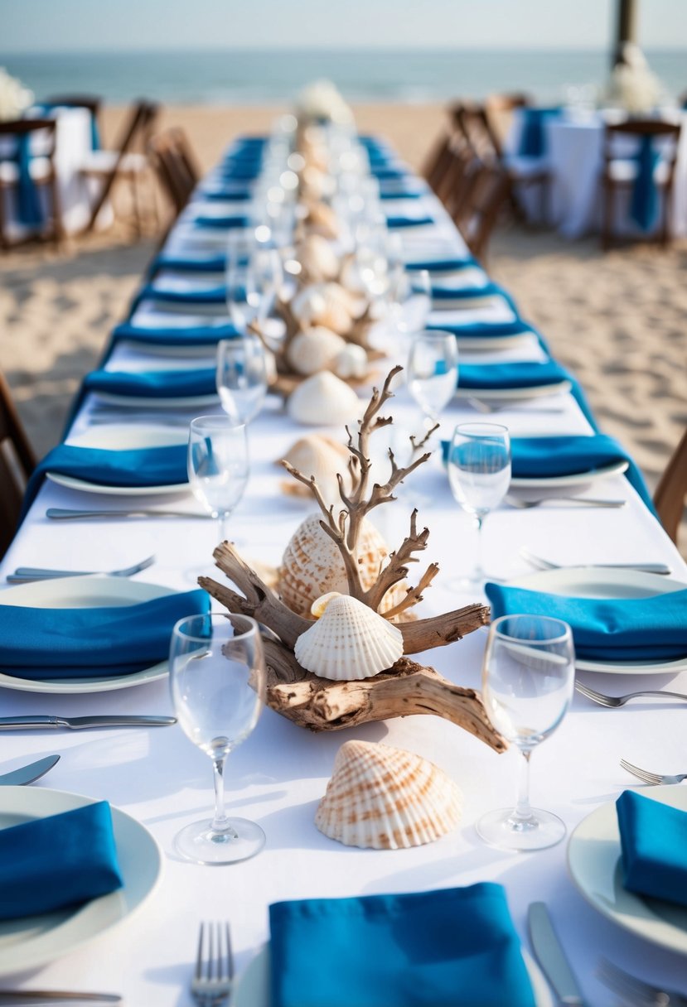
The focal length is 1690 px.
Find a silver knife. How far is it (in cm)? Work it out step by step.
Pixel: (136, 513)
Edges: (45, 513), (209, 514)
Size in pixels = √((209 − 45)² + (514 − 513)²) = 164 px
Real size ≈ 19.4 cm
Depth = focal length × real size ÷ size in pixels = 1690 × 19.4 ÷ 164 = 199.9 cm
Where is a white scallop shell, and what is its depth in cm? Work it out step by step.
Pixel: (387, 798)
Edges: (326, 793), (462, 805)
Size in pixels = √((462 − 326)² + (805 − 793)²) = 137 px
Real size ≈ 11.3 cm
Depth = focal length × real size ÷ size in pixels = 1690 × 11.3 ÷ 137 = 139.4 cm
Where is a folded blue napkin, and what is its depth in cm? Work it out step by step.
Pixel: (111, 466)
Edges: (32, 474), (186, 462)
Size in pixels = √((186 − 32)² + (474 − 462)²) = 154 px
Real size ≈ 18.9 cm
Depth = focal length × real size ÷ size in pixels = 1690 × 18.9 ÷ 154 = 207.4 cm
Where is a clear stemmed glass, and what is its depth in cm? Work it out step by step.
Pixel: (218, 719)
Edges: (215, 614), (220, 862)
Size in pixels = √((220 − 215)² + (862 − 614)²) = 248 px
Real size ≈ 19.8 cm
Depth = focal length × real size ÷ size in pixels = 1690 × 19.8 ÷ 248 = 134.9 cm
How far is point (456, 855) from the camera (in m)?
1.40
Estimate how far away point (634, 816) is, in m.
1.35
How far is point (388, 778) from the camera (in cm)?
137.8
